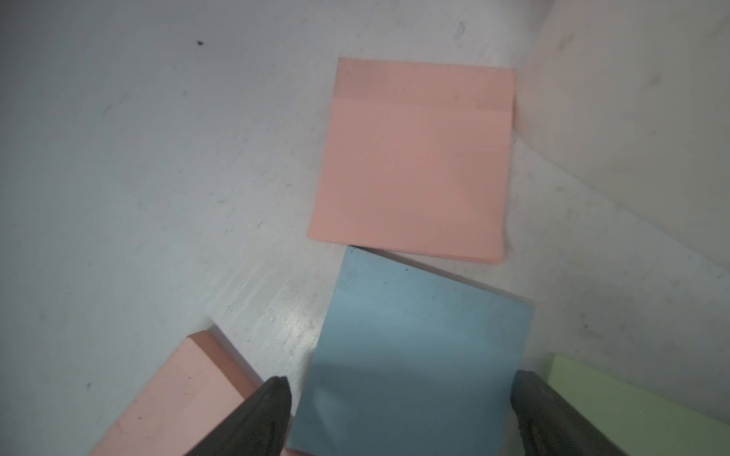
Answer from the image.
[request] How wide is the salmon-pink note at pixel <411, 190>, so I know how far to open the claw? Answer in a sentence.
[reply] Edge to edge, the salmon-pink note at pixel <411, 190> spans 7.9 cm.
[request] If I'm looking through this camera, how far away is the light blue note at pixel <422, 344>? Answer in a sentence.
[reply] The distance between the lens and the light blue note at pixel <422, 344> is 10.1 cm.
